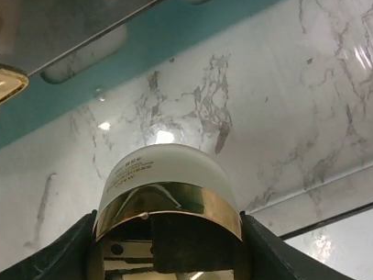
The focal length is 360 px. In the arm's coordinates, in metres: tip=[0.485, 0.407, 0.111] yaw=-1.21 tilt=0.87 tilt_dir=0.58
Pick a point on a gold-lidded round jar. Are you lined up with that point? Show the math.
Gold-lidded round jar: at (164, 228)
Where the gripper would land if it went straight down: (170, 223)
Error right in the picture: about 0.008 m
Error up in the picture: about 0.004 m
Picture right, in the arm's axes = (cos(yaw), sin(yaw)) = (cos(-1.21), sin(-1.21)) = (0.353, -0.936)
Picture up, in the arm's axes = (-sin(yaw), cos(yaw)) = (0.936, 0.353)
Move = error right * picture right + error up * picture up = 0.008 * (0.353, -0.936) + 0.004 * (0.936, 0.353) = (0.007, -0.006) m
Goal = tip + move = (0.485, 0.407) + (0.007, -0.006) = (0.492, 0.401) m
Length of the move = sqrt(0.007^2 + (-0.006)^2) = 0.009 m
Lined up (within 0.02 m)? 0.009 < 0.02, so yes
